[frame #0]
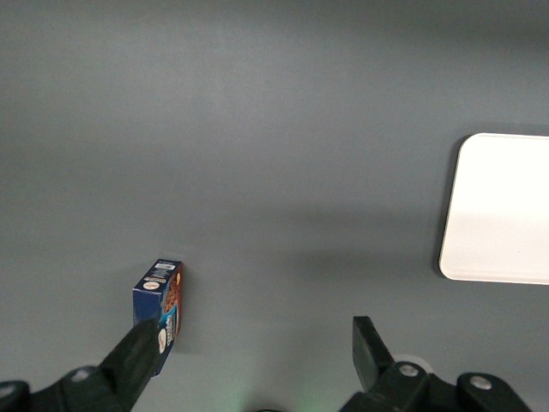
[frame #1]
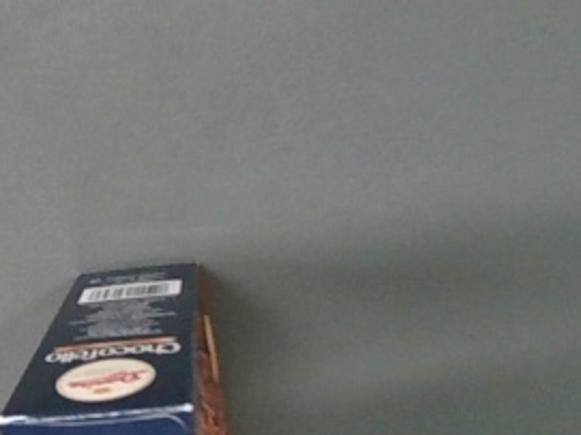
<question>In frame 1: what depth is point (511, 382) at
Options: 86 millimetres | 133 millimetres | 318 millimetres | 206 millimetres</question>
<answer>318 millimetres</answer>
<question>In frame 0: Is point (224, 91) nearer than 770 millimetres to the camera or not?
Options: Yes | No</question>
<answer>Yes</answer>
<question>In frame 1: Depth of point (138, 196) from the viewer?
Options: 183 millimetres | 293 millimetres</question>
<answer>293 millimetres</answer>
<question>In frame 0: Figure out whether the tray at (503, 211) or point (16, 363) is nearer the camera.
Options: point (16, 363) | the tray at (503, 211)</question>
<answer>the tray at (503, 211)</answer>
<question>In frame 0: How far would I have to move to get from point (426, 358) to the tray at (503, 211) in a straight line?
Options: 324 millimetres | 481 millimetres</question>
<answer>324 millimetres</answer>
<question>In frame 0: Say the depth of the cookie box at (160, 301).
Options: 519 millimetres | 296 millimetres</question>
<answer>519 millimetres</answer>
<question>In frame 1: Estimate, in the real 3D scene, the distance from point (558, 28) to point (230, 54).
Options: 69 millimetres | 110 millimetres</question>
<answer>110 millimetres</answer>
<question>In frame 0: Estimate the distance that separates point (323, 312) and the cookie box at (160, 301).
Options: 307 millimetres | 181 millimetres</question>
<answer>307 millimetres</answer>
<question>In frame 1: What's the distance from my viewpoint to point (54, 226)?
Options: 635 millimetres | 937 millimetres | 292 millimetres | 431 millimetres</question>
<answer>292 millimetres</answer>
